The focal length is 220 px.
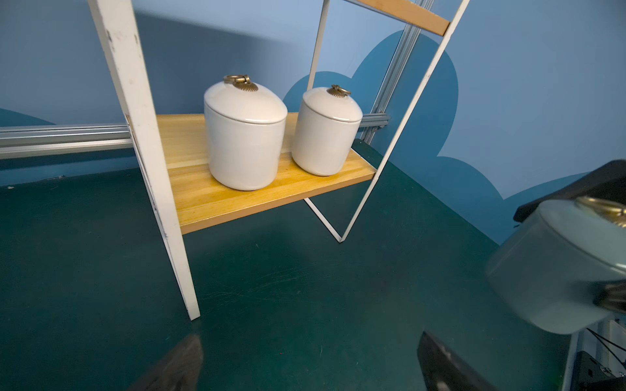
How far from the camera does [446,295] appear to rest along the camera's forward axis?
1.384 feet

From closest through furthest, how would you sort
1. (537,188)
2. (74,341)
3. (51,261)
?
(74,341) < (51,261) < (537,188)

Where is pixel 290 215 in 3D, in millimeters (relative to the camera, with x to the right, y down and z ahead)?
(-37, 7, 450)

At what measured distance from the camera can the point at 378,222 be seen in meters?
0.510

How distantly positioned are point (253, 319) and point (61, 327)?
0.210 metres

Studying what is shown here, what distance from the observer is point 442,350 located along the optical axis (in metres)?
0.079

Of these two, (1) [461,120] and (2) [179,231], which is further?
(1) [461,120]

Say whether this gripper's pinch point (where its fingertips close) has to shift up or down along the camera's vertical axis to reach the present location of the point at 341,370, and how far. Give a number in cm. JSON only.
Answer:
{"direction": "down", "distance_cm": 14.4}

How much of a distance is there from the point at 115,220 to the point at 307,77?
1.674 ft

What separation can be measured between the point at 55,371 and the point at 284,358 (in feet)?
0.772

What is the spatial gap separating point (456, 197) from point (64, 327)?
2.881 ft

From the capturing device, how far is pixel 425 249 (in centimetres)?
49.2

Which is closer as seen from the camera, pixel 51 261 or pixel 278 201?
pixel 278 201

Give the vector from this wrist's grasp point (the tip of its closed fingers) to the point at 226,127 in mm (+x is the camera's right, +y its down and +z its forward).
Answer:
(-69, -117, 87)

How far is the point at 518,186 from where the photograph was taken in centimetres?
57.8

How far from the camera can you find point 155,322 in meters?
0.270

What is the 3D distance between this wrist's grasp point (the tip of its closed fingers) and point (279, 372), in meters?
0.223

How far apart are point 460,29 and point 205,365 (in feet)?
2.842

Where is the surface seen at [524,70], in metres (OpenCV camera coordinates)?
(0.505, -0.312, 0.514)

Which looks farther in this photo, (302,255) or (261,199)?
(302,255)

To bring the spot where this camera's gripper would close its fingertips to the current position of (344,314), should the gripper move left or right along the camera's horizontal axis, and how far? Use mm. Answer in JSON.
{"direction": "right", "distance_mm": 55}

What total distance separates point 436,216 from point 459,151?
0.214 metres

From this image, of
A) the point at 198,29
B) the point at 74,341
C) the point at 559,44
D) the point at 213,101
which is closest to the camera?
the point at 213,101

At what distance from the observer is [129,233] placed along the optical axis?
33.6 centimetres

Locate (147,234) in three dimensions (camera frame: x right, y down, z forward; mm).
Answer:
(-253, 32, 343)

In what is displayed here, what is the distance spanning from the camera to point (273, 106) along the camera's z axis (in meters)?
0.193

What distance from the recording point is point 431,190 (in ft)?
2.416
